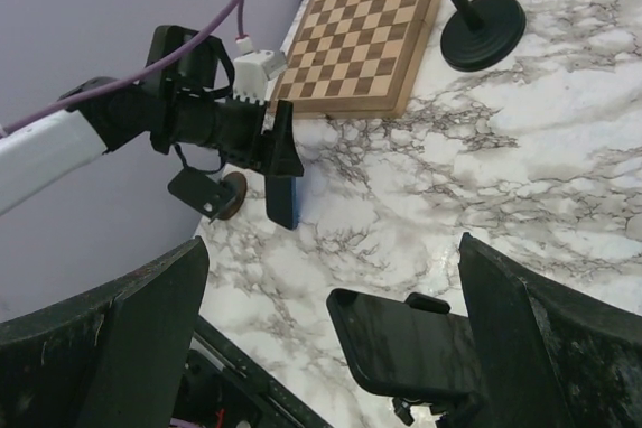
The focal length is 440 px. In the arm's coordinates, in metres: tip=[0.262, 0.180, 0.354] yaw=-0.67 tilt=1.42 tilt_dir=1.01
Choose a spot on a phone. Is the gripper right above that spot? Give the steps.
Phone: pixel (406, 352)
Where the gripper would land: (573, 360)
Error right in the picture ≈ -0.039 m
Error up in the picture ≈ -0.017 m
Picture right, in the arm's axes = (cos(yaw), sin(yaw)) = (cos(-0.67), sin(-0.67)) = (0.784, -0.621)
Picture up, in the arm's axes = (-sin(yaw), cos(yaw)) = (0.621, 0.784)
Move = error right × picture right + error up × picture up = -0.039 × (0.784, -0.621) + (-0.017) × (0.621, 0.784) = (-0.041, 0.011) m
Target = tip + move = (0.262, 0.180) + (-0.041, 0.011) = (0.221, 0.191) m
Distance to move = √((-0.041)² + 0.011²) = 0.042 m
Lined up (within 0.02 m)? 0.042 ≥ 0.02, so no
